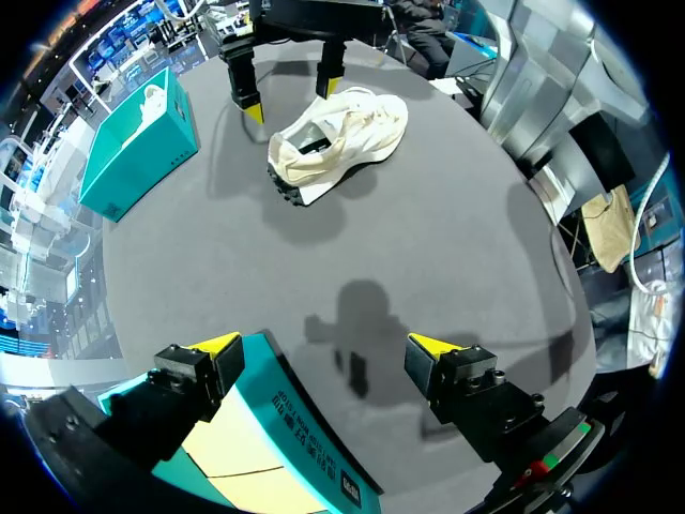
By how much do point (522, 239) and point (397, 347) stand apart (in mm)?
319

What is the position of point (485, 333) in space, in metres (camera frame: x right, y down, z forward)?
(0.240, 0.124, 0.290)

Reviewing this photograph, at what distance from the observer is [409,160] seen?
1.212ft

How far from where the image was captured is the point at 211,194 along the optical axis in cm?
36.7

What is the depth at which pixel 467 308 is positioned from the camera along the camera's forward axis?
30.2 centimetres

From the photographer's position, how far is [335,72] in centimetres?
19.4

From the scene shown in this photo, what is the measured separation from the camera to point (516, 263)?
0.315m

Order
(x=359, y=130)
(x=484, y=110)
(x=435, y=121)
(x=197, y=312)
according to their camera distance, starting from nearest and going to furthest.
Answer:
1. (x=359, y=130)
2. (x=197, y=312)
3. (x=435, y=121)
4. (x=484, y=110)

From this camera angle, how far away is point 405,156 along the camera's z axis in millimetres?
372

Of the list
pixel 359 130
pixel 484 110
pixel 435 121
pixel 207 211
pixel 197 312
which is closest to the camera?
pixel 359 130

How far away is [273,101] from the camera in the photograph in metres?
0.426

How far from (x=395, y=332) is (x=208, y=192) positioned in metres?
0.404

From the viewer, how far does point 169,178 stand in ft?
1.265

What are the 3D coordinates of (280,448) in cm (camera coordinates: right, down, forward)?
(-5.0, 17.6, 14.8)

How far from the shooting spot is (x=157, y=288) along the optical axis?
0.325 metres

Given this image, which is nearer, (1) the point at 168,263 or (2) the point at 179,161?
(1) the point at 168,263

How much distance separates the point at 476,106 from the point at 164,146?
1.146 meters

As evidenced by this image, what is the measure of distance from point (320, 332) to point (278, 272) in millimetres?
106

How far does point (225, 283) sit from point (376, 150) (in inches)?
12.82

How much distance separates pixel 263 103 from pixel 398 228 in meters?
0.424

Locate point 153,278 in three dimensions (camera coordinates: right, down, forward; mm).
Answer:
(-349, 43, 330)

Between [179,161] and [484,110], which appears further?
[484,110]

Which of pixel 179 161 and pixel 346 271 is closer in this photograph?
pixel 346 271
